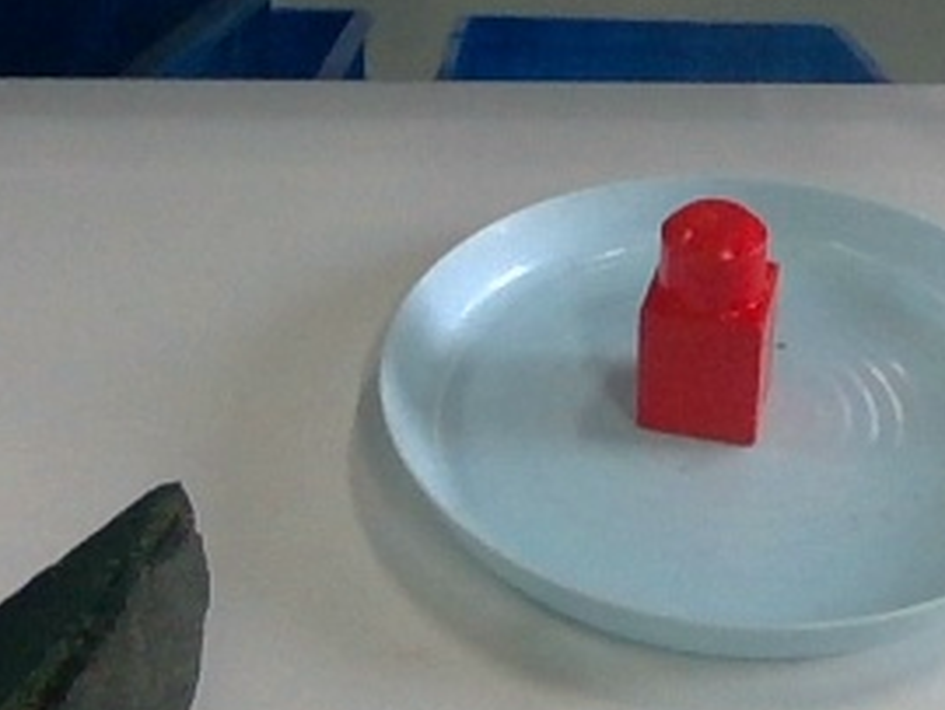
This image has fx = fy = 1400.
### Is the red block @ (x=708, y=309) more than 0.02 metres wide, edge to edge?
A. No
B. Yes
B. Yes

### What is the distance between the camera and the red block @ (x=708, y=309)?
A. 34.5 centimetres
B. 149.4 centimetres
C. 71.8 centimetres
A. 34.5 centimetres

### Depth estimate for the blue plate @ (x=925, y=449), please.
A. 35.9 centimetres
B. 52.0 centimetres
A. 35.9 centimetres

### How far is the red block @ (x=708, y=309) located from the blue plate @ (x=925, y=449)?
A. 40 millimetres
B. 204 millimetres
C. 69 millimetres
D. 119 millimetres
C. 69 millimetres

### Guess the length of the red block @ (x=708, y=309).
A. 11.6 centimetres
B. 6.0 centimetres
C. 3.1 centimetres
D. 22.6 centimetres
B. 6.0 centimetres

